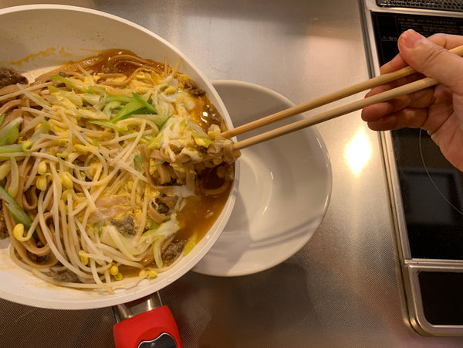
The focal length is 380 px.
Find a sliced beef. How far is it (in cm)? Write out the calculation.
Pixel: (64, 276)
Edges: (50, 272), (79, 281)
Size in pixels = √((79 - 50)² + (281 - 272)²) = 30 px
Real size ≈ 3.0 cm
Depth = focal length × real size / size in pixels = 380 × 3.0 / 30 = 38.0 cm
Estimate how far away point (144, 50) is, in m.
0.427
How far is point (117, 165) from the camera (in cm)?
39.0
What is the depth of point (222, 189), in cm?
41.3
